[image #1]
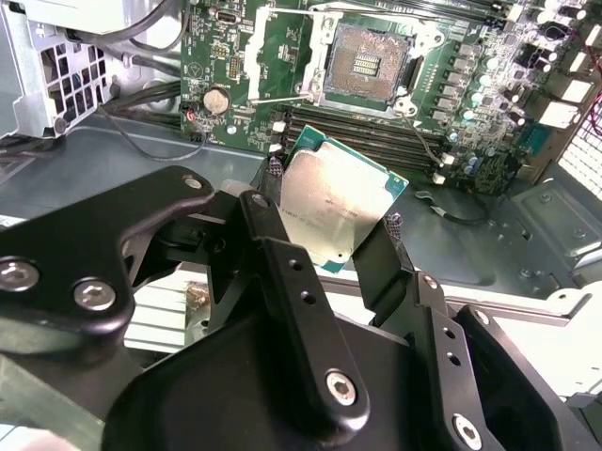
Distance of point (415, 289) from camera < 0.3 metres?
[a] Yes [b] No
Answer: [a] Yes
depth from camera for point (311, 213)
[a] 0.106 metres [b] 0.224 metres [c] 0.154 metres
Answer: [c] 0.154 metres
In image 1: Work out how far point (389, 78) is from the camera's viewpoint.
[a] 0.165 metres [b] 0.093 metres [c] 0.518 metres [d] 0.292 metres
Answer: [d] 0.292 metres
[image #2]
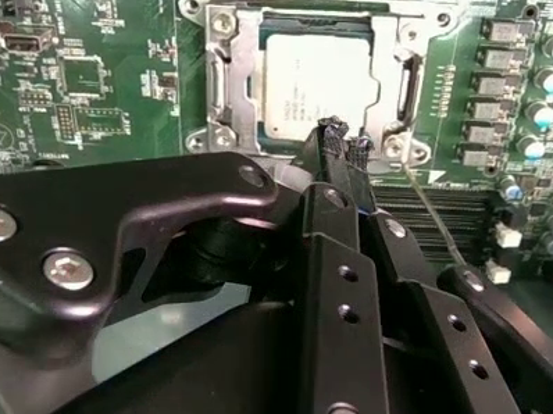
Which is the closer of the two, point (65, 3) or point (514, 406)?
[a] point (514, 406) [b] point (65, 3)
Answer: [a] point (514, 406)
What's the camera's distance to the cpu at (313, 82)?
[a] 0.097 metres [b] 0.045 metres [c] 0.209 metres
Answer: [c] 0.209 metres
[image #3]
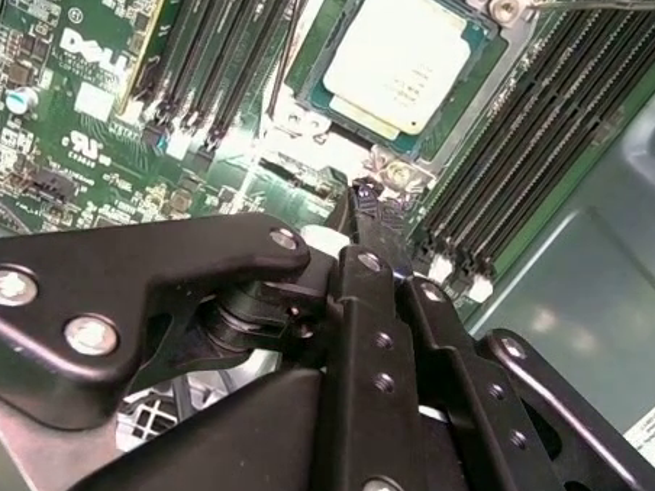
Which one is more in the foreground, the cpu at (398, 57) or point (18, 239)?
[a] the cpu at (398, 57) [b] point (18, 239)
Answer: [b] point (18, 239)
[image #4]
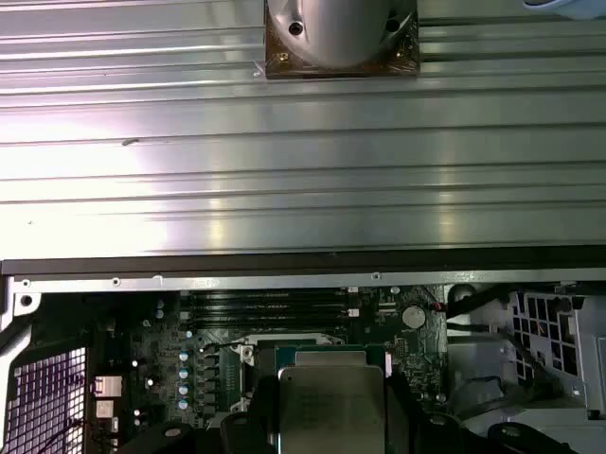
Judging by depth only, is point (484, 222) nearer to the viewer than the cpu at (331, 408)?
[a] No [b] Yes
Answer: [a] No
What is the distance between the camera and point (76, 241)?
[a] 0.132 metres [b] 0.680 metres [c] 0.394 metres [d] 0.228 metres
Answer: [c] 0.394 metres
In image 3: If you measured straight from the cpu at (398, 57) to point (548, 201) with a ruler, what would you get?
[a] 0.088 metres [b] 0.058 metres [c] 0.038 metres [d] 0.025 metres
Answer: [a] 0.088 metres
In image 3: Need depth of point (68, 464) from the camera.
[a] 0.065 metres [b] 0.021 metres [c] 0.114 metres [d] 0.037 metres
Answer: [a] 0.065 metres
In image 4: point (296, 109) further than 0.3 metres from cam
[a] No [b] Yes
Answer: [b] Yes
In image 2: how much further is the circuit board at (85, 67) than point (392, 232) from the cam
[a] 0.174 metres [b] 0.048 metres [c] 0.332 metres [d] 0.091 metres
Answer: [d] 0.091 metres
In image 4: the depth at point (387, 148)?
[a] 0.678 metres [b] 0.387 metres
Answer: [b] 0.387 metres
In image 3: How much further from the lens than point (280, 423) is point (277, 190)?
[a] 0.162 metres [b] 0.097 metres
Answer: [a] 0.162 metres
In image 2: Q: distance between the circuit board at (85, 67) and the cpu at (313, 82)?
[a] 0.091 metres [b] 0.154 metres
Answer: [a] 0.091 metres
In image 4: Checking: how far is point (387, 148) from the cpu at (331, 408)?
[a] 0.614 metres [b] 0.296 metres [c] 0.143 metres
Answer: [b] 0.296 metres
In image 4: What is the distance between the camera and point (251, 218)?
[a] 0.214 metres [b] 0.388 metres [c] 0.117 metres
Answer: [b] 0.388 metres
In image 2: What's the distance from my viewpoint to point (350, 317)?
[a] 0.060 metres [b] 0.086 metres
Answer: [b] 0.086 metres
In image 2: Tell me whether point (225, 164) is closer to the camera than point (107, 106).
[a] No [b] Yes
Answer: [b] Yes
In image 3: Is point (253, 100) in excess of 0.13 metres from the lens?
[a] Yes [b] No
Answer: [a] Yes
